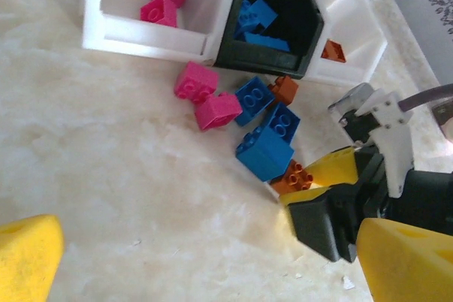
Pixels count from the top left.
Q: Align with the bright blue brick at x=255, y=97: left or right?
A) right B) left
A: A
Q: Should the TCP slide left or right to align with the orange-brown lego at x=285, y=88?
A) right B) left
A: A
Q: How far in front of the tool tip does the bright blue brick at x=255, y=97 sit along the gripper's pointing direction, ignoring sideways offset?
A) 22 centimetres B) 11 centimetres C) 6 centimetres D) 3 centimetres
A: A
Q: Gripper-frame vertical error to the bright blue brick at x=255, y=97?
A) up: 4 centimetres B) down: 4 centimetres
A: B
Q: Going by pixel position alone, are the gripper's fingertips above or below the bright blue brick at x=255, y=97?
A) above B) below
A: B
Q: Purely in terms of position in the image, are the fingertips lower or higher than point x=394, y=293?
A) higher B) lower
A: A
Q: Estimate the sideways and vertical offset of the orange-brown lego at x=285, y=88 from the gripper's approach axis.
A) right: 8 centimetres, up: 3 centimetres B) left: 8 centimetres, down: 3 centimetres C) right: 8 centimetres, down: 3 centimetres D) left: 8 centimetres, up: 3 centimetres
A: C
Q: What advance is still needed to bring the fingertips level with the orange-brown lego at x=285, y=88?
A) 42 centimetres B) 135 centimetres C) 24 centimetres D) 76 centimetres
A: C
